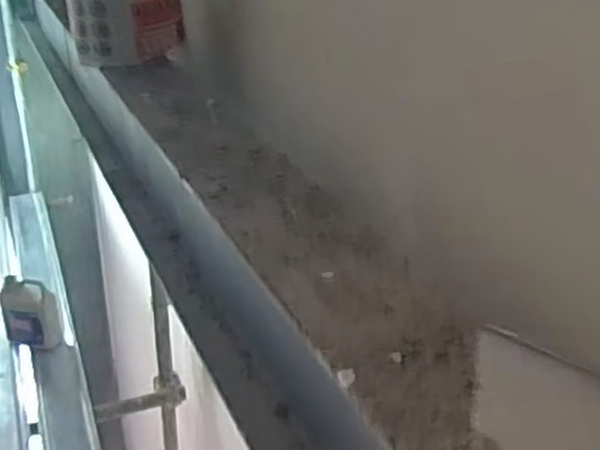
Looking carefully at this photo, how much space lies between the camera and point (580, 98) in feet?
2.843

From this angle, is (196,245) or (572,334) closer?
(572,334)

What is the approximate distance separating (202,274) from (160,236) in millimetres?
140

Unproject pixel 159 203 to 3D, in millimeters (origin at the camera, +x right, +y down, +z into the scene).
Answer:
(-267, -42, 1362)

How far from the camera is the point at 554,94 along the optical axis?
87.8 centimetres

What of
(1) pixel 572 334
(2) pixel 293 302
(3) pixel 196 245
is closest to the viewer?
(2) pixel 293 302

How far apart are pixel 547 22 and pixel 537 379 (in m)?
0.815

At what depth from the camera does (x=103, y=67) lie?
1392 millimetres

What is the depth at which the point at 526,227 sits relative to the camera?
0.882 meters

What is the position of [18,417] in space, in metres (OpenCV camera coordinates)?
(-0.853, 0.586, 2.216)

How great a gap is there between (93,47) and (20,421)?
50.90 inches

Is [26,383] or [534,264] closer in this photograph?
[534,264]

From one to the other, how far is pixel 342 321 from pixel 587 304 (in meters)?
0.399

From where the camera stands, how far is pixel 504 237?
88.6 cm

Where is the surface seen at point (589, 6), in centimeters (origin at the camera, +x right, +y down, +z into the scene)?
(36.4, -27.6, 85.8)

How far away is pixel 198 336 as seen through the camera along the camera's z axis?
1.029 meters

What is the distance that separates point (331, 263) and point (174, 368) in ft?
5.394

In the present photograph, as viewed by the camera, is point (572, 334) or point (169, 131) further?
point (169, 131)

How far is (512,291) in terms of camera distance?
87.9 cm

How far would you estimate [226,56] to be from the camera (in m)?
1.529

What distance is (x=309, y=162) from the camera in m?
1.235

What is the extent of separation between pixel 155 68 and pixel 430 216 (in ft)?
2.487

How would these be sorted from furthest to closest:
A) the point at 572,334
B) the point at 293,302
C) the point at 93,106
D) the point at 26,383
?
the point at 26,383
the point at 93,106
the point at 572,334
the point at 293,302
